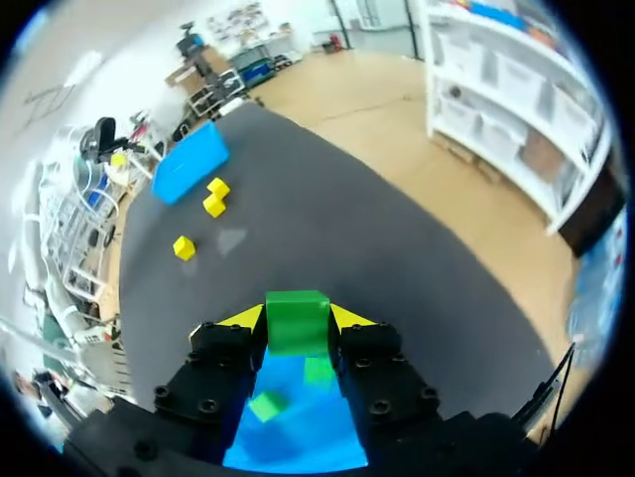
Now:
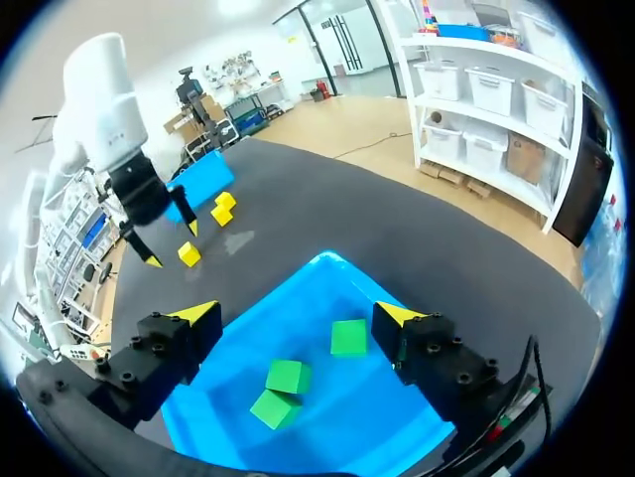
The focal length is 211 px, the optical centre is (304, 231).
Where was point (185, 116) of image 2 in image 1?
[186, 70]
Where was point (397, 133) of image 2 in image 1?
[410, 97]
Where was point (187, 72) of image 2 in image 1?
[187, 26]
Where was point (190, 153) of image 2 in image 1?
[193, 105]
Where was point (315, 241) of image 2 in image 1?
[305, 255]
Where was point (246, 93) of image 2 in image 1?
[253, 44]
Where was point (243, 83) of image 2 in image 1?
[250, 34]
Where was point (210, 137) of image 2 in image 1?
[213, 90]
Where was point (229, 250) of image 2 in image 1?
[222, 249]
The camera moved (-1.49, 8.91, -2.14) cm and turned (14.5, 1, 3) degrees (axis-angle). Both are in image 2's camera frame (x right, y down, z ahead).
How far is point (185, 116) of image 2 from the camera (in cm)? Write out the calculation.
Same point in image 1: (186, 70)
Lens distortion: too large to triangulate
Depth by eye ~ 280.3 cm
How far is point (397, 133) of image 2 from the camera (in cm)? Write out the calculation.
Same point in image 1: (410, 97)
Lens distortion: too large to triangulate
Depth by eye ~ 178.5 cm
